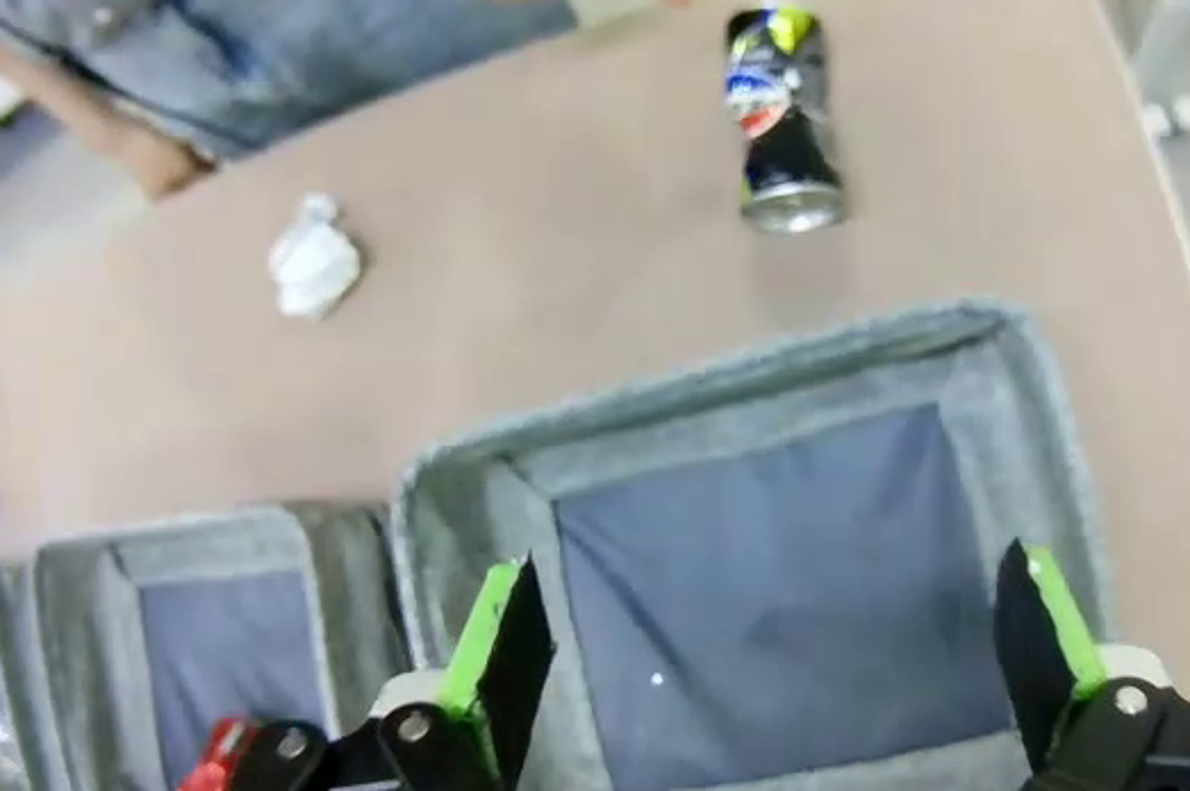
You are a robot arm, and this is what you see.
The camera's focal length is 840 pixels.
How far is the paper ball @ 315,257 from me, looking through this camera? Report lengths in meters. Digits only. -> 0.447
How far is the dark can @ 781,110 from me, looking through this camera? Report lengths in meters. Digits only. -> 0.384
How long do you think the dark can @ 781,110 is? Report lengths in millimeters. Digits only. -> 118
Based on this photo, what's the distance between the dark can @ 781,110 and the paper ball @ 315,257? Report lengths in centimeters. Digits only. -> 27.5
